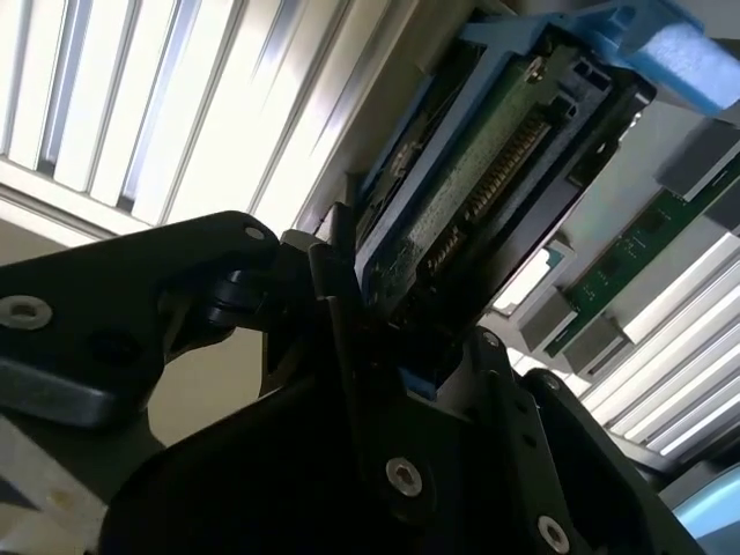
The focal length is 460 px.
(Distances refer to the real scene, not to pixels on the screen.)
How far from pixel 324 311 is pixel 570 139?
5.7 cm

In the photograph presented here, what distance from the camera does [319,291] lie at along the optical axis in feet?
0.338

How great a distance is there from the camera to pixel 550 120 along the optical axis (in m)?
0.078

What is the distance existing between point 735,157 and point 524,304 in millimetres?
119

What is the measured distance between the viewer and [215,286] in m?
0.096

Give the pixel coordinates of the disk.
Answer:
(480,186)

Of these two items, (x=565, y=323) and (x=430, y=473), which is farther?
(x=565, y=323)

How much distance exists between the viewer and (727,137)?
0.659ft

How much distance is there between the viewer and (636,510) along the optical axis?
0.269ft

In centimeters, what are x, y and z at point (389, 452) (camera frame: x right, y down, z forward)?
(0.3, 2.7, 6.9)

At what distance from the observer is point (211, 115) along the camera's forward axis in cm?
22.2

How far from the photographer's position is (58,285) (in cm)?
7.2

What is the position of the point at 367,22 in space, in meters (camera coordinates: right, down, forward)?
(0.000, -0.111, 0.200)

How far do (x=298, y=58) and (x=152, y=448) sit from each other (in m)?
0.189

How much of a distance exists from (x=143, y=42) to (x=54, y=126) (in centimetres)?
6.7

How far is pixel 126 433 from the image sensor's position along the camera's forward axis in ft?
0.212

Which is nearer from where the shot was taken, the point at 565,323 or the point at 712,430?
the point at 565,323
